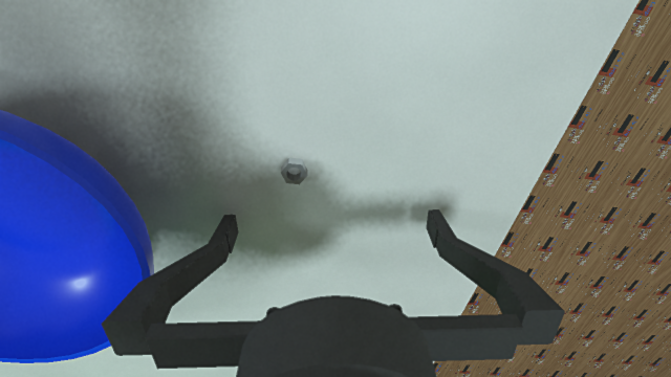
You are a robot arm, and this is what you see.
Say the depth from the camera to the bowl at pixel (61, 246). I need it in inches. ~6.8in
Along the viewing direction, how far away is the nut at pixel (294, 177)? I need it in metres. ~0.161m
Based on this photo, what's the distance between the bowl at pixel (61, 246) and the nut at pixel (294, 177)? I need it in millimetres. ~111mm
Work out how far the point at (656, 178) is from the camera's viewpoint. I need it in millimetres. ~1199mm
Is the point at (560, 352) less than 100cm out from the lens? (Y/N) N
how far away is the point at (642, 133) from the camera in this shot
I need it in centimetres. ~110.7cm
